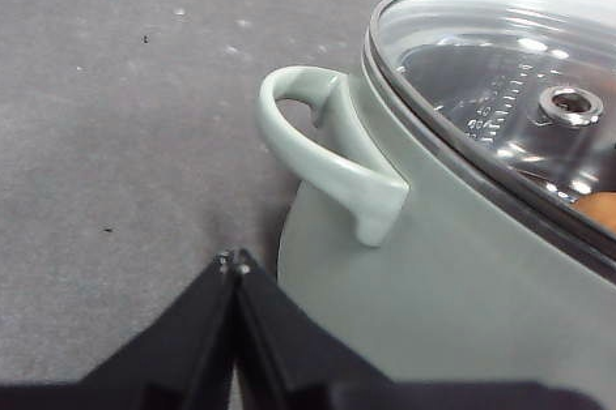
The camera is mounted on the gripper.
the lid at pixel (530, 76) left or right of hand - Right.
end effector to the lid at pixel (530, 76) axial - 0.186m.
